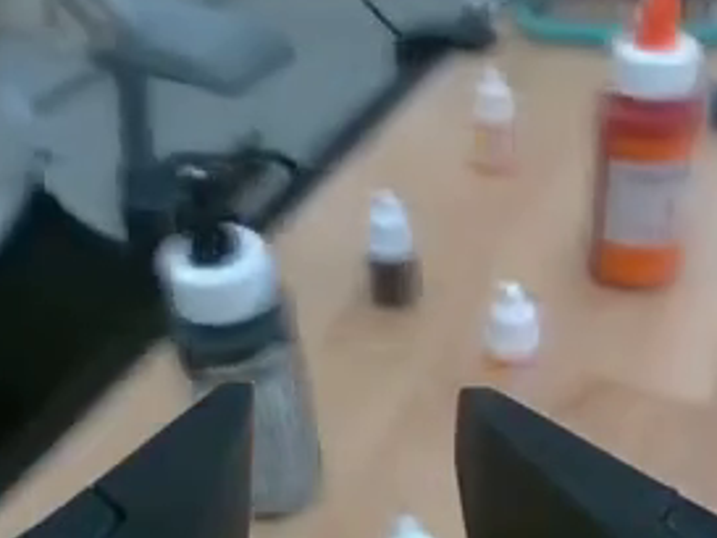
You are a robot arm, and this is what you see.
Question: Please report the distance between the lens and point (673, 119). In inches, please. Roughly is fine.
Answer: 12 in from the camera.

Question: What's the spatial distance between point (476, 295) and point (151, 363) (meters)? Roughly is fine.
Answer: I'd say 0.13 m.

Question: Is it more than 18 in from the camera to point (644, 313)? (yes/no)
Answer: No.

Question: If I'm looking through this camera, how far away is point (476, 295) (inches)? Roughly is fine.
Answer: It's about 14 in away.

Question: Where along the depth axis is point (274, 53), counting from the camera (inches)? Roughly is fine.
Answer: Roughly 28 in.

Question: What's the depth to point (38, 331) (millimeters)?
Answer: Approximately 714 mm.

